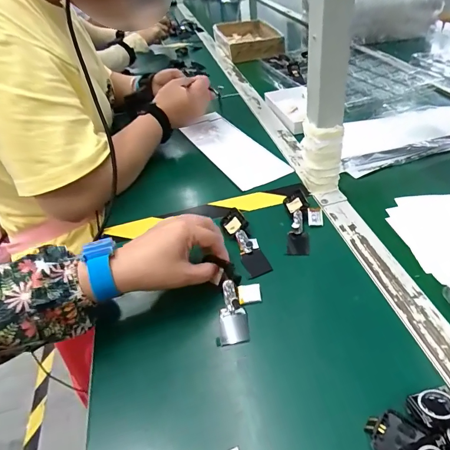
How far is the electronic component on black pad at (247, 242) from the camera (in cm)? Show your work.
Edge pixels: (227, 212), (263, 275)
True span ≈ 9.1 cm
Span in the image = sqrt((263 - 227)^2 + (275 - 212)^2) = 73 px
Focal length ≈ 350 px
Distance = focal length * true span / span in the image = 350 * 9.1 / 73 = 43.6 cm
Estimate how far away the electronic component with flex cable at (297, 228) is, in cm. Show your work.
Edge pixels: (299, 190), (302, 255)
True span ≈ 8.7 cm
Span in the image = sqrt((302 - 299)^2 + (255 - 190)^2) = 65 px
Distance = focal length * true span / span in the image = 350 * 8.7 / 65 = 46.8 cm
